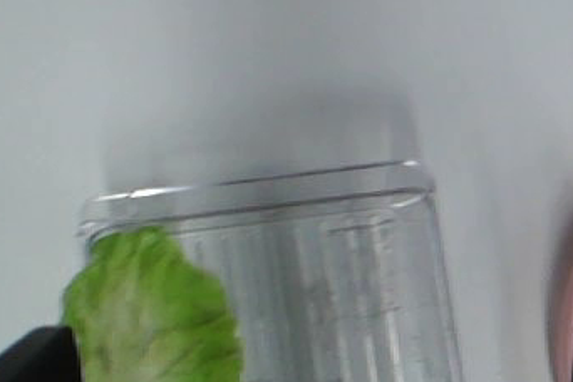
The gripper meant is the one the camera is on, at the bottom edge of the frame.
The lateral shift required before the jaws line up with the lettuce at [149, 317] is 0.07 meters left.
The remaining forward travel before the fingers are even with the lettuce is 0.18 meters.
